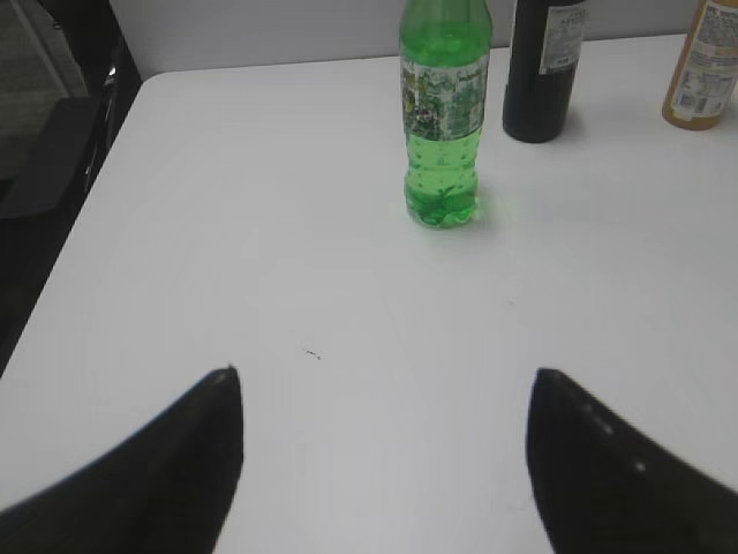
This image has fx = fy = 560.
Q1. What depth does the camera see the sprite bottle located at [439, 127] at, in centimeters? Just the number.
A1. 39.8

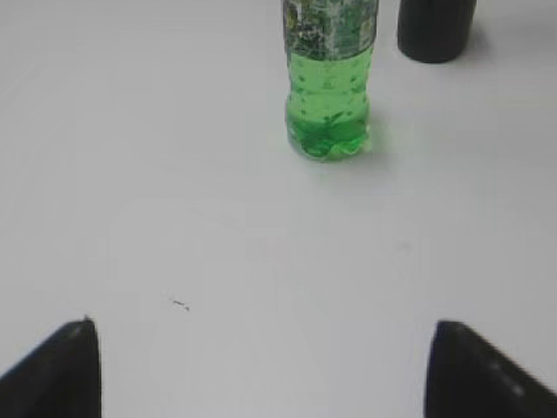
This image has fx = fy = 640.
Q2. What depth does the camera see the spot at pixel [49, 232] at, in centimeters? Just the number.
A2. 44.5

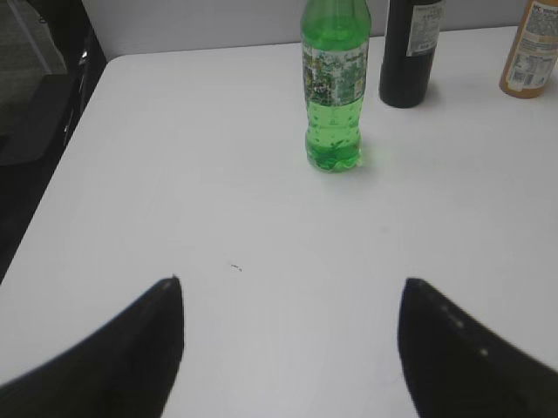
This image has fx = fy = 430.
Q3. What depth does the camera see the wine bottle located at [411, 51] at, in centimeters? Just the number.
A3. 48.8

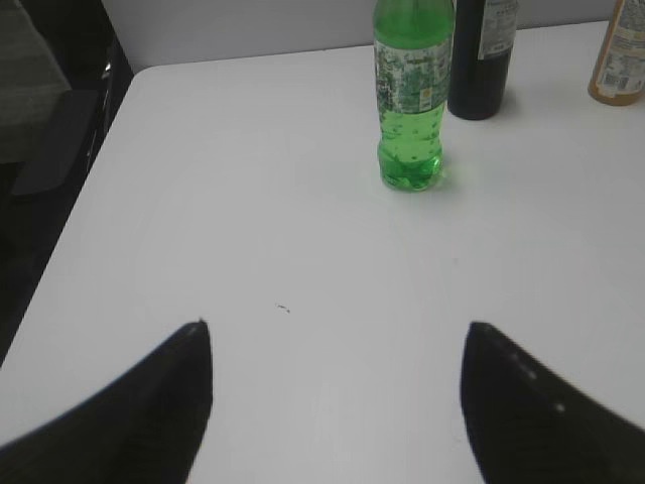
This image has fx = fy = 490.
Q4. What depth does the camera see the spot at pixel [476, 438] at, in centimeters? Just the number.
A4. 10.9

